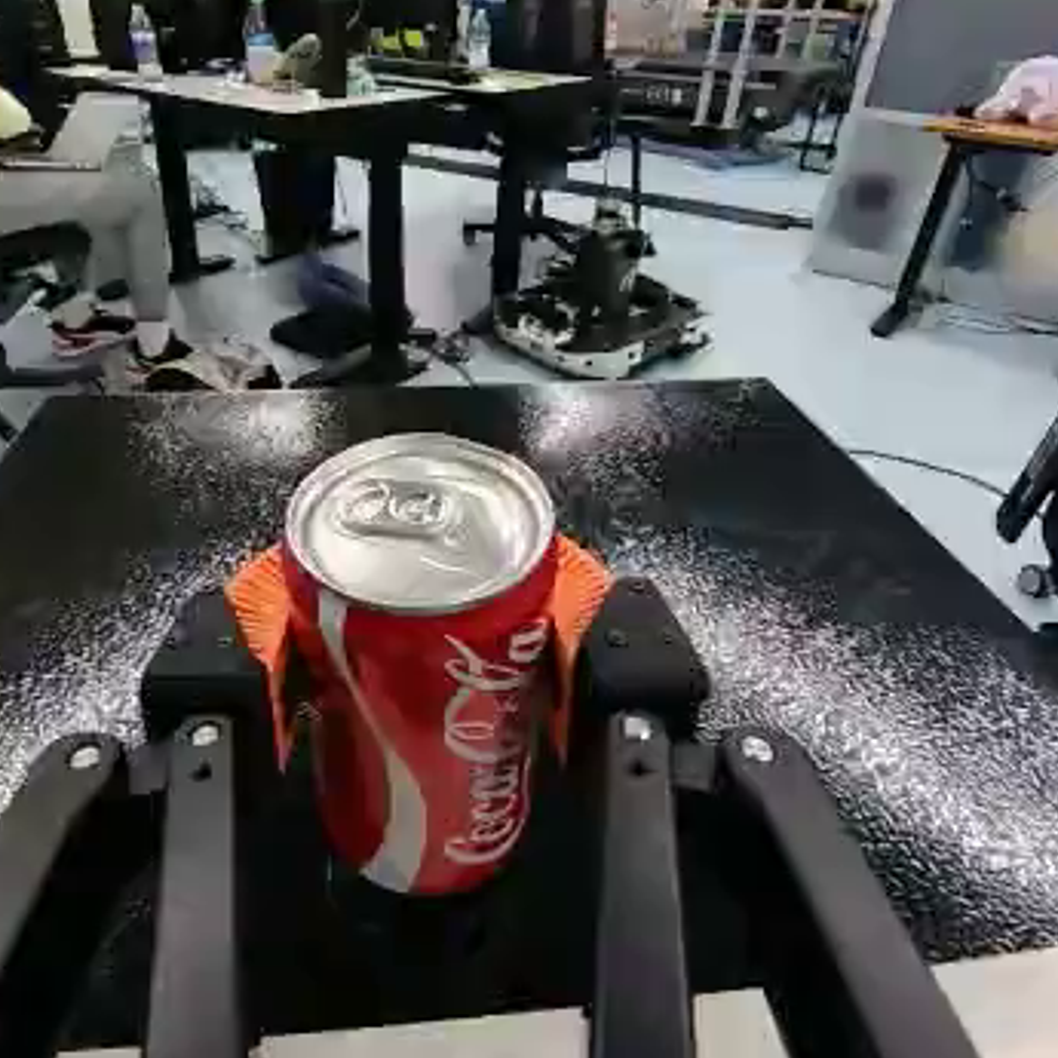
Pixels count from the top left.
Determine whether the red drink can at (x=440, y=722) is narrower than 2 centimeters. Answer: No
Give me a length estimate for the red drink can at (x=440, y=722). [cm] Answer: 11.1
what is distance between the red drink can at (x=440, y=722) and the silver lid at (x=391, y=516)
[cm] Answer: 4.2
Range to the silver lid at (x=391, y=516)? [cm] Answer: 15.0
